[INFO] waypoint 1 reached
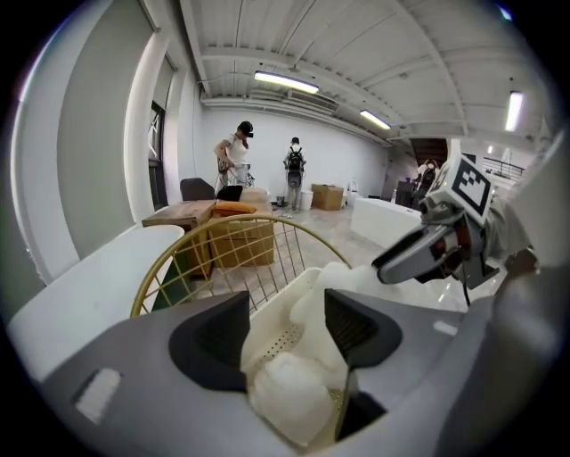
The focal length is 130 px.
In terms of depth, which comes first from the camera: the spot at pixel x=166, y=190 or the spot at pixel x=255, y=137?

The spot at pixel x=166, y=190

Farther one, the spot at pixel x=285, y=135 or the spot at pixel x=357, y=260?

The spot at pixel x=285, y=135

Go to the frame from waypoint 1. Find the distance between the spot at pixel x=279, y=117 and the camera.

~2.84 m

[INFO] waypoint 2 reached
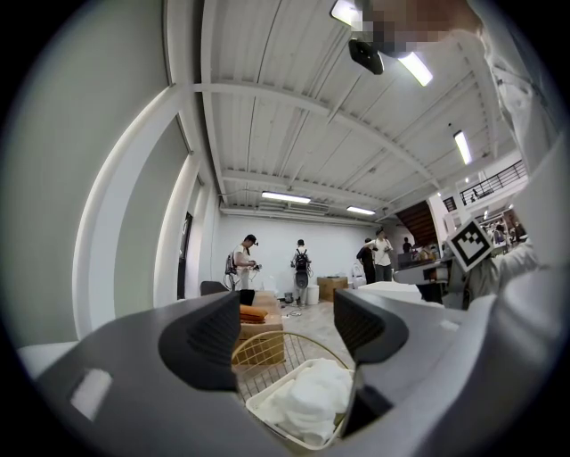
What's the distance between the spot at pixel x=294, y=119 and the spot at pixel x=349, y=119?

~0.73 m

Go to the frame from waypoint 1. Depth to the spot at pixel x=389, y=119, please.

~2.45 m

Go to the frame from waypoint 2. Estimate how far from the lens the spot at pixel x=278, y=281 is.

~3.60 m

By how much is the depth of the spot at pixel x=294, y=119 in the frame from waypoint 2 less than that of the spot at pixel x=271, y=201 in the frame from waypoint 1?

2.02 m

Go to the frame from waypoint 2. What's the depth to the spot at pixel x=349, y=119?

~1.35 m

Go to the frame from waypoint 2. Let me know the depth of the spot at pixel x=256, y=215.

~3.94 m

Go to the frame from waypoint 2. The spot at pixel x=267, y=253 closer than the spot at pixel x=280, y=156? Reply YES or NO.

NO

